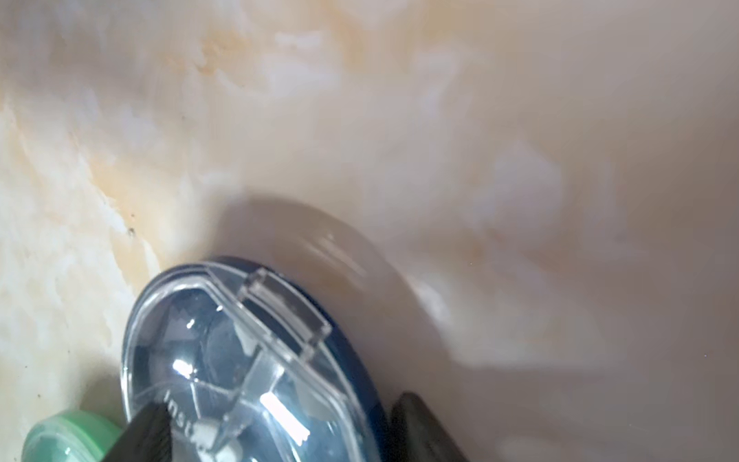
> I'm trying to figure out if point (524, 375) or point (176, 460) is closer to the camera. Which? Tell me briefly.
Checking point (524, 375) against point (176, 460), the one with less depth is point (524, 375).
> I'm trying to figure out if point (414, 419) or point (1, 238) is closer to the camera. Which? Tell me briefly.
Checking point (414, 419) against point (1, 238), the one with less depth is point (414, 419).
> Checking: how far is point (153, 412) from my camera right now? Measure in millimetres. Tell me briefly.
The distance between the lens and point (153, 412) is 88 mm.
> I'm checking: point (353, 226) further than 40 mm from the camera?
yes
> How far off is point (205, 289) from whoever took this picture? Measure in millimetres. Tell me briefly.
The camera sees point (205, 289) at a depth of 103 mm.
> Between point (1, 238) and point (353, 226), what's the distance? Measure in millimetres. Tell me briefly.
distance from point (1, 238) to point (353, 226) is roughly 169 mm
